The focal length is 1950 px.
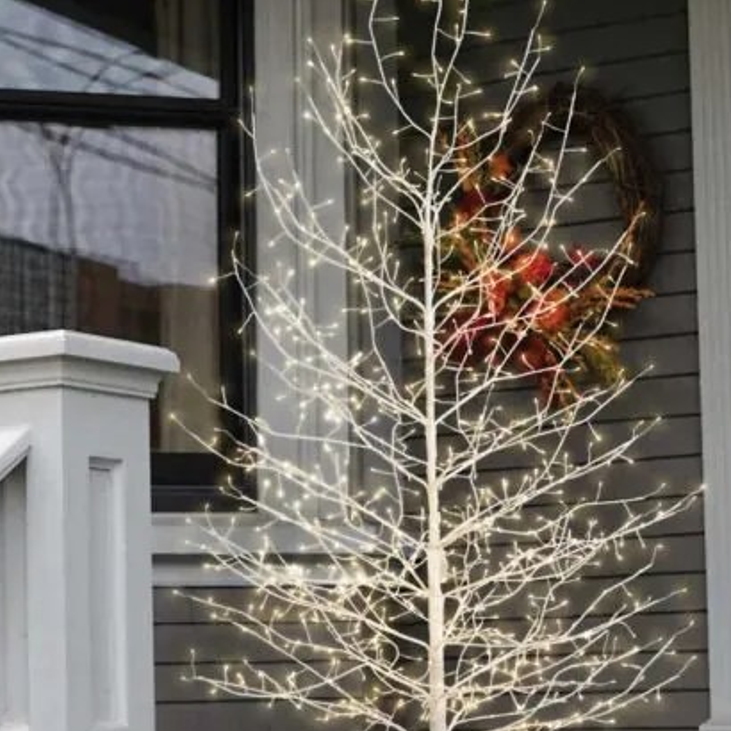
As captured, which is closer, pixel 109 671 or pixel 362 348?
pixel 109 671

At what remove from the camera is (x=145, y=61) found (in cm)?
505

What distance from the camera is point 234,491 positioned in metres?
4.92

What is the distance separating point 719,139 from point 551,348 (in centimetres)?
68

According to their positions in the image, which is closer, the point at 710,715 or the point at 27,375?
the point at 27,375

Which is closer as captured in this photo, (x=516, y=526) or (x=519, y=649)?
(x=519, y=649)

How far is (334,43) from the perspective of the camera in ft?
16.7

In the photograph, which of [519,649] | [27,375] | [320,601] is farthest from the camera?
[320,601]

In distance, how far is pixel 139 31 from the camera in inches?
199

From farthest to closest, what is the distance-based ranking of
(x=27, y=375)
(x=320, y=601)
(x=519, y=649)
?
(x=320, y=601) > (x=519, y=649) > (x=27, y=375)

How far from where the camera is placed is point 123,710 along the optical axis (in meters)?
3.21

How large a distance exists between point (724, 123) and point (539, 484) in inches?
40.5

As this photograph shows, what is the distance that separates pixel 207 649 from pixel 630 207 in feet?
5.09

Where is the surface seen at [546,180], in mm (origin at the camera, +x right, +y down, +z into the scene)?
(481, -490, 5170)

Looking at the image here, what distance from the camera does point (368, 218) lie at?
5.17m

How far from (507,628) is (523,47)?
5.13 feet

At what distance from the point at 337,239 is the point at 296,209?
14cm

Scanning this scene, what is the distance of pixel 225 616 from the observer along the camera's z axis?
4852 mm

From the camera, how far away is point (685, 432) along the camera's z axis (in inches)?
194

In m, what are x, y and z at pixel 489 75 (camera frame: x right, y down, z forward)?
(0.34, -0.79, 5.31)

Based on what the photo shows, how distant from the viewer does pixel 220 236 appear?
5021mm

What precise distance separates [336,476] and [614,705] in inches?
35.3

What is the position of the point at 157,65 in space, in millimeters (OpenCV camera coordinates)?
(-537, -777, 5054)
